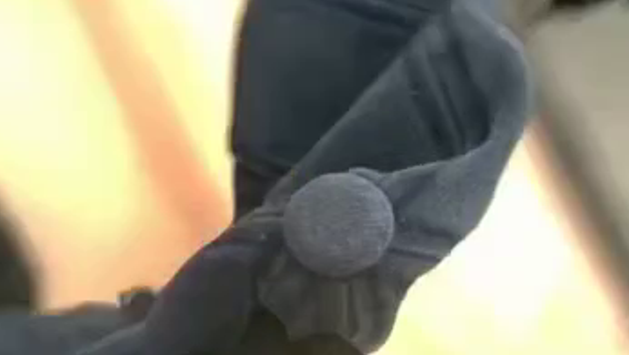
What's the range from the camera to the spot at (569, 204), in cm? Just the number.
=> 47.6
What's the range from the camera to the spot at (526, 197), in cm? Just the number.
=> 45.8
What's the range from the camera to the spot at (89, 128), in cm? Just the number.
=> 32.8
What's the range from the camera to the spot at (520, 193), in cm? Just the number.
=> 45.6
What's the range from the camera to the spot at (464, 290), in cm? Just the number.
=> 41.0
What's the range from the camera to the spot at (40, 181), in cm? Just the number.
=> 30.6
